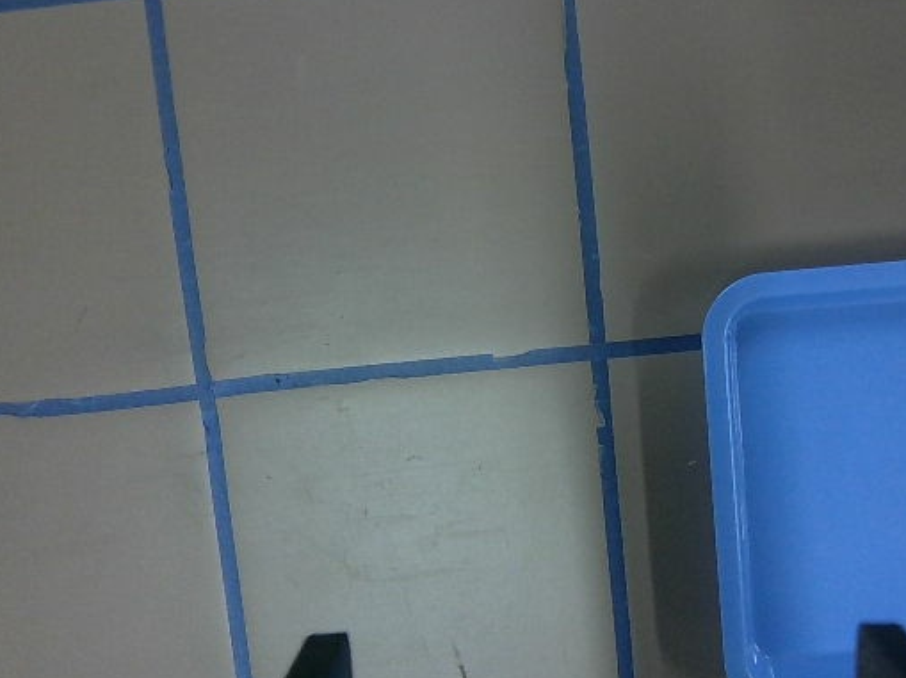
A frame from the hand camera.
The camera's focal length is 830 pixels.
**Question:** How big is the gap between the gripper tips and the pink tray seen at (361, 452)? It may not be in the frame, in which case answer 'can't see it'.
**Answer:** can't see it

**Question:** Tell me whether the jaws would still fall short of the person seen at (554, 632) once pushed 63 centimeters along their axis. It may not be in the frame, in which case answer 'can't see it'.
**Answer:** can't see it

